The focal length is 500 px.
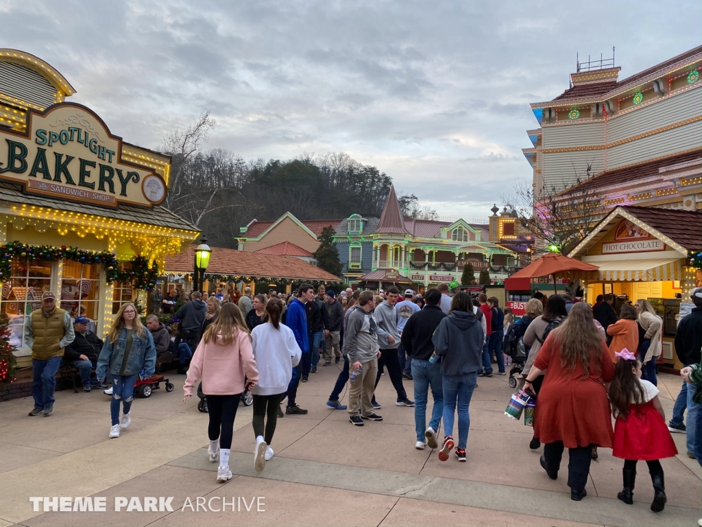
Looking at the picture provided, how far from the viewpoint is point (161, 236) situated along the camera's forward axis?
1118 cm

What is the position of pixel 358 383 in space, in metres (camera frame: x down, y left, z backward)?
(1.59, -0.11, -6.70)

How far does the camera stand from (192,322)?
10.0m

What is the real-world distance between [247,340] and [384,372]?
6.59 meters

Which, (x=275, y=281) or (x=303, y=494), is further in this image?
(x=275, y=281)

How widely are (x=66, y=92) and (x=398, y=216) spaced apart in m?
38.4

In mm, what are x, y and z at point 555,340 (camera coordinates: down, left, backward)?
(671, -1796, -4410)

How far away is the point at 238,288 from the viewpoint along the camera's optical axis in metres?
30.2

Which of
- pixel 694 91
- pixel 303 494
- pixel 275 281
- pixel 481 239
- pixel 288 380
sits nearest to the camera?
pixel 303 494

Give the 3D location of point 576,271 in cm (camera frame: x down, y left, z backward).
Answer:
(20, -565, -1257)

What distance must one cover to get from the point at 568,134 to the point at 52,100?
21.2 meters

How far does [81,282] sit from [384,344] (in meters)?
6.64

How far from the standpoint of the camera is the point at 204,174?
58.7 m

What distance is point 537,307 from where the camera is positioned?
25.6ft

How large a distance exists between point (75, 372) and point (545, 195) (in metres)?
21.2

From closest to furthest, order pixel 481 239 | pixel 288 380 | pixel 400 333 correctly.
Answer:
pixel 288 380 < pixel 400 333 < pixel 481 239

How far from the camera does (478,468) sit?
501cm

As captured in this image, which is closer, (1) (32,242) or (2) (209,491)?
(2) (209,491)

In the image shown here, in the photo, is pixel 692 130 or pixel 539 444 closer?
pixel 539 444

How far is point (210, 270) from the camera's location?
2672 cm

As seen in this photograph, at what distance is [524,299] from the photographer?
636 inches

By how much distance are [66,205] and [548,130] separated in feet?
72.2

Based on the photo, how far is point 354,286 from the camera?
4659cm
